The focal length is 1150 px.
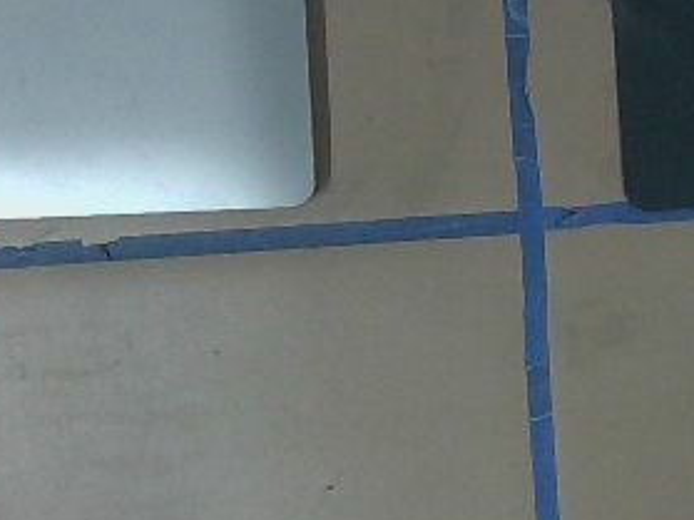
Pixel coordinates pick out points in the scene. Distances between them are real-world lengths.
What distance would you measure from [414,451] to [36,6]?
24.6 centimetres

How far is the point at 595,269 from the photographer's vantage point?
484 millimetres

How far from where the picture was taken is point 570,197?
0.48 m

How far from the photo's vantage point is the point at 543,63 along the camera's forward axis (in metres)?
0.48

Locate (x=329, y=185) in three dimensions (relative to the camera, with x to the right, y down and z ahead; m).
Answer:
(-0.007, -0.032, 0.493)

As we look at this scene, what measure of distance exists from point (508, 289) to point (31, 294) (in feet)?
0.68

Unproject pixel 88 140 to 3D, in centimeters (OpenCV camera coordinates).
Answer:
(-10.8, -5.0, 49.7)

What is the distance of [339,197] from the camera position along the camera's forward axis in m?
0.49

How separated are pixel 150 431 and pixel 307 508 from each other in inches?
2.99

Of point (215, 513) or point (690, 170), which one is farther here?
point (215, 513)

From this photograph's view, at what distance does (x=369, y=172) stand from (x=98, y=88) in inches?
4.65

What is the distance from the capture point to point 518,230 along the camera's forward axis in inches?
19.14

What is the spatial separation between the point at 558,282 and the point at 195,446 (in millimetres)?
173

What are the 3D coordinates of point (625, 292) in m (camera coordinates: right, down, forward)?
(0.119, 0.014, 0.483)

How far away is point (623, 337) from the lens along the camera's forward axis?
0.48 m

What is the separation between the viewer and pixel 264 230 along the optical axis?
497 millimetres

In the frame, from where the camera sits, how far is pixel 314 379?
50.1 centimetres

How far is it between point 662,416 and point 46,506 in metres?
0.27

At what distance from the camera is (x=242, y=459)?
0.51 meters
